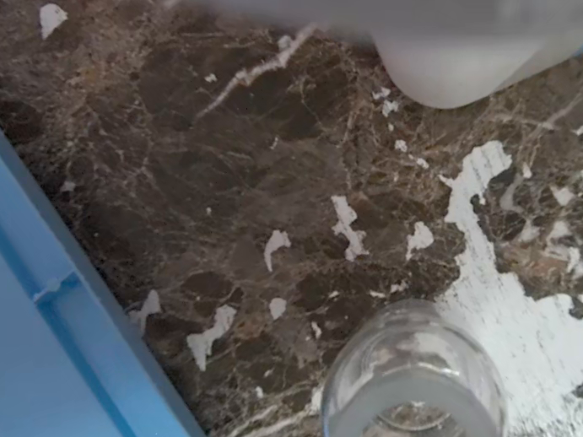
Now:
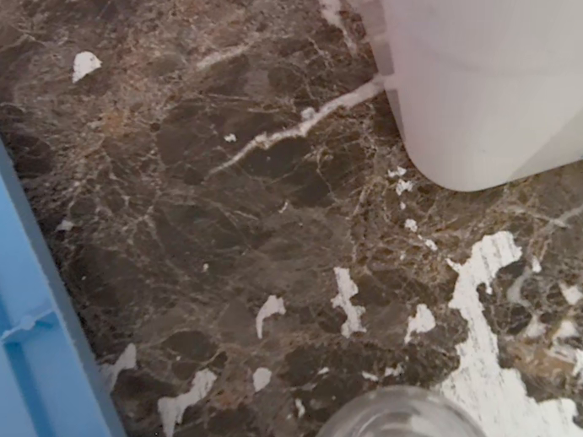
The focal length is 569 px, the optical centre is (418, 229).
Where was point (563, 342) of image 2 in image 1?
[556, 242]
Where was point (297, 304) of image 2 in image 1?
[301, 236]
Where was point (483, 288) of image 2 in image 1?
[476, 199]
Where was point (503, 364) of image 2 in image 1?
[501, 268]
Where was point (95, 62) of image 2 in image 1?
[61, 14]
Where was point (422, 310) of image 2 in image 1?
[420, 228]
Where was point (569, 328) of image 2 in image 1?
[561, 228]
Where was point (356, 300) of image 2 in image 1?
[356, 225]
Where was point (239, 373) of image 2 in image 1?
[256, 305]
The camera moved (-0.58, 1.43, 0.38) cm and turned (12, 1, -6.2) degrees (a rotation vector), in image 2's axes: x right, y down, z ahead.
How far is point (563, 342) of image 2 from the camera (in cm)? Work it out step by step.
In image 1: (556, 242)
Lens distortion: small, but non-square pixels can throw off triangulation
Depth ≈ 17.7 cm
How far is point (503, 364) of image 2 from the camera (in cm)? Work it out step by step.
In image 1: (501, 268)
Lens distortion: small, but non-square pixels can throw off triangulation
Depth ≈ 17.6 cm
